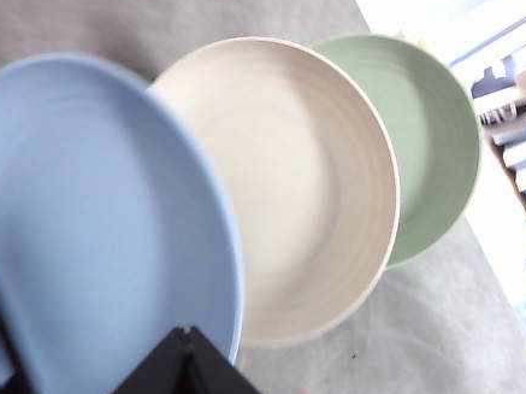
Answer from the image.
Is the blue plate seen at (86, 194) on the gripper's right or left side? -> Left.
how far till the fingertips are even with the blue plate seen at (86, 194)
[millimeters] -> 156 mm.
